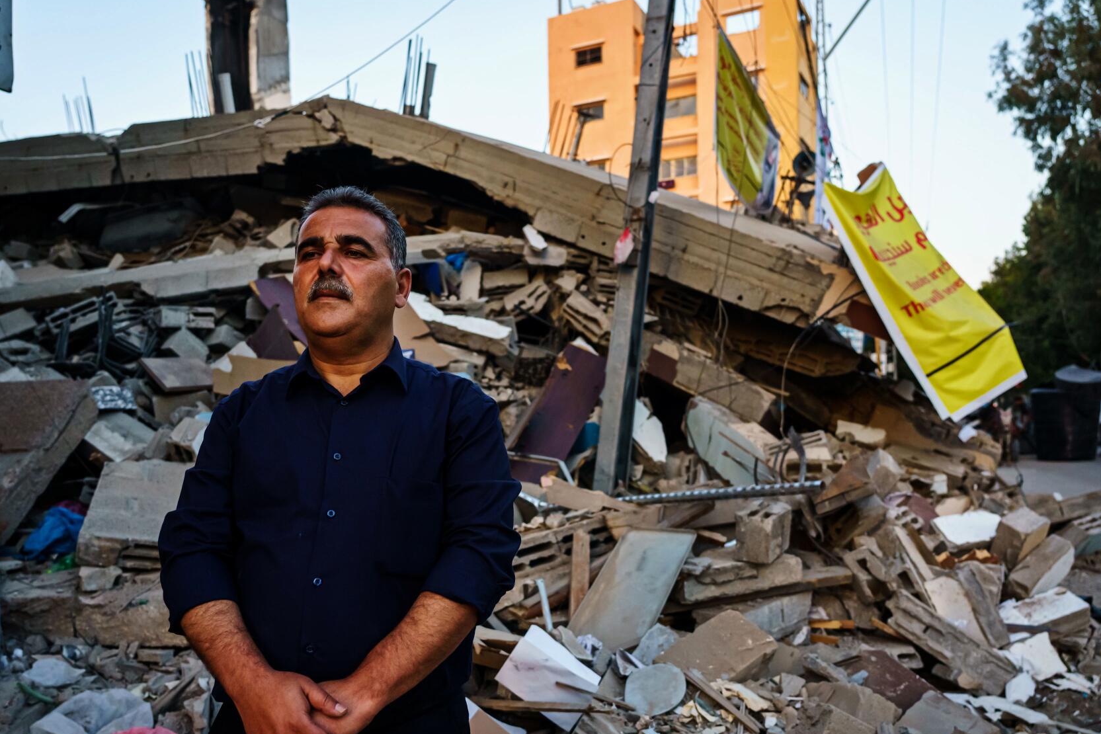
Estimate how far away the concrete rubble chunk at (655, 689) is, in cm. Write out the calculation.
Edges: (624, 690), (686, 690)
Real span: about 29.6 cm
Apparent span = 686 - 624 = 62 px
Focal length: about 800 px
Depth = focal length * real span / apparent span = 800 * 29.6 / 62 = 381.9 cm
